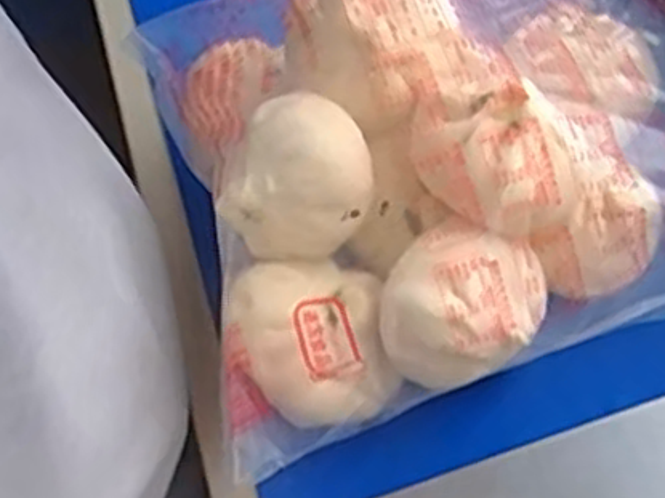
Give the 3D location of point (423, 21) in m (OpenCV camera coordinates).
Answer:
(0.039, -0.095, 0.423)

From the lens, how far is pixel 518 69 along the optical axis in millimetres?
414

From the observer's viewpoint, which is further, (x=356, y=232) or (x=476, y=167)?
(x=356, y=232)

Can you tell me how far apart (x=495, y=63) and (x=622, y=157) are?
65mm

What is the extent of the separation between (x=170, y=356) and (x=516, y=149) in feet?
0.556

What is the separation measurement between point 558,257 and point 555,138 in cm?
4.8

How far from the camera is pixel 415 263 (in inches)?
15.69

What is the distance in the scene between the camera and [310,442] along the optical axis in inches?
16.27

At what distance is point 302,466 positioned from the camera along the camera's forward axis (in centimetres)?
44.9

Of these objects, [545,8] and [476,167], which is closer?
[476,167]

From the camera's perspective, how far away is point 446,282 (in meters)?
0.396

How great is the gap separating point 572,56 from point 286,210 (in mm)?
141

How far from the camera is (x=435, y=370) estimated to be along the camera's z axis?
0.408 m

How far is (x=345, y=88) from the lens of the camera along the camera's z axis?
0.439 meters

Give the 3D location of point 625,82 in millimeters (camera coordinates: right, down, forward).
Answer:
(127, -72, 425)

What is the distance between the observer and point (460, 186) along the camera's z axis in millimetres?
404

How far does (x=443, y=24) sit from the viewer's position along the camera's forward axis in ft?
1.385

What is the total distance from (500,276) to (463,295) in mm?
18

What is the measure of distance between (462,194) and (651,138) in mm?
86

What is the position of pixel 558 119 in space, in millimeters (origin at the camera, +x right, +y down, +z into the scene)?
(92, -53, 404)
